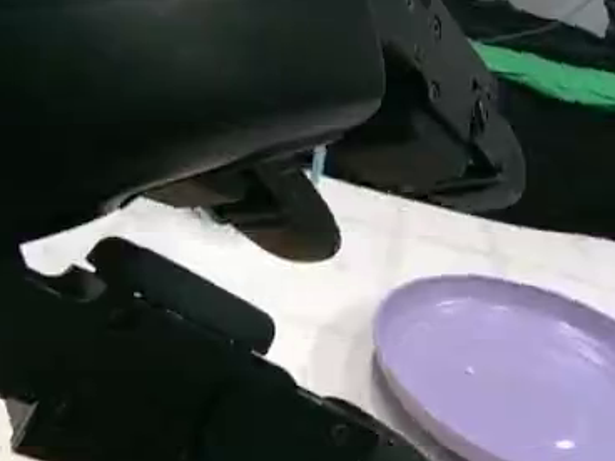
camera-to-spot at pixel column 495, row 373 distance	0.38 m
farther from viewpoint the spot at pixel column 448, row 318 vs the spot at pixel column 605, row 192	the spot at pixel column 605, row 192
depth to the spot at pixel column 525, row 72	0.87 m
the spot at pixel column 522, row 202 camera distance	0.87 m
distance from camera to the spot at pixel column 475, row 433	0.32 m
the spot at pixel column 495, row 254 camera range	0.55 m
